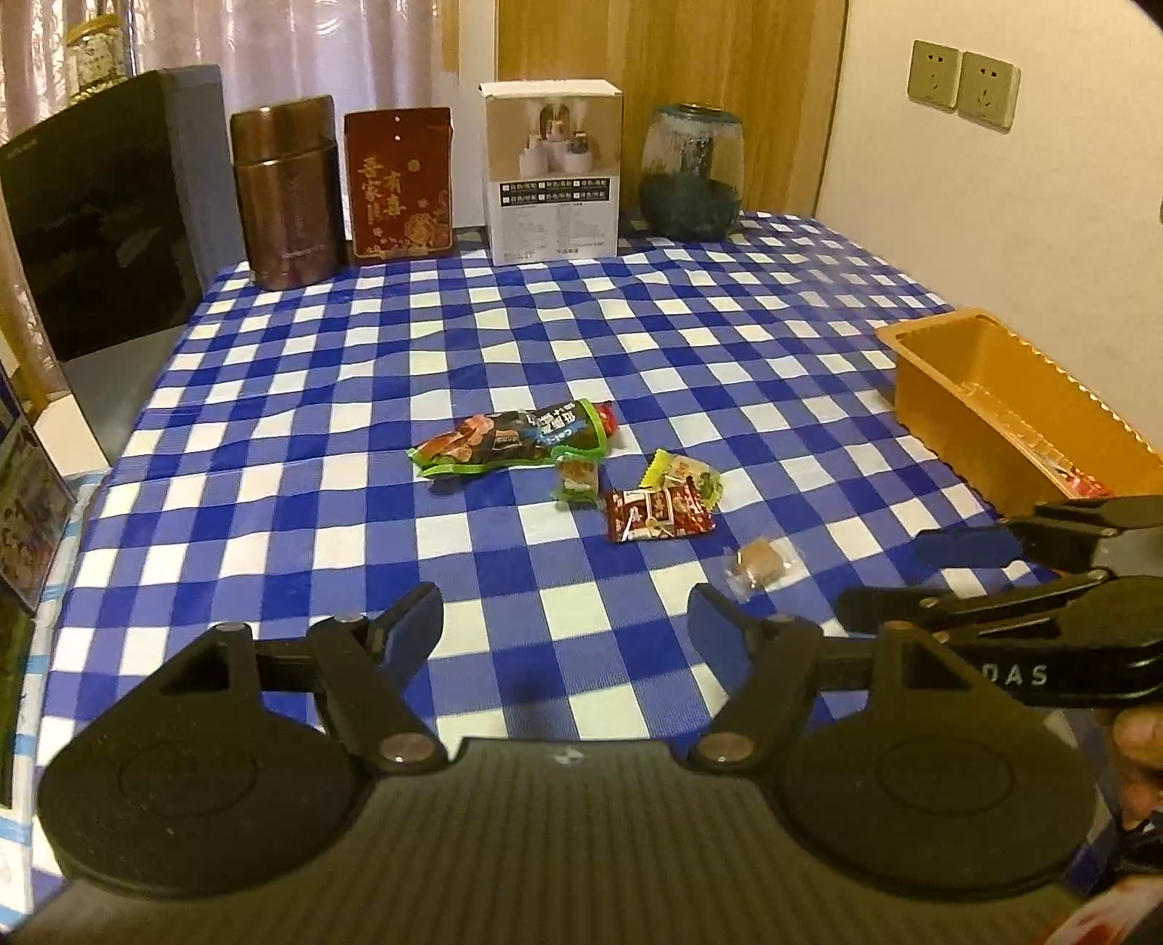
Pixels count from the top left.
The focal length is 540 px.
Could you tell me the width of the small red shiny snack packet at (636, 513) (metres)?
0.026 m
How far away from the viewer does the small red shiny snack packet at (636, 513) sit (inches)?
10.7 in
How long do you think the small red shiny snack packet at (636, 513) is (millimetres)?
51 mm
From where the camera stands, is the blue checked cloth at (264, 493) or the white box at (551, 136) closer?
the blue checked cloth
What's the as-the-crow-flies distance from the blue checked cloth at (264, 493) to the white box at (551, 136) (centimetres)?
39.4 cm
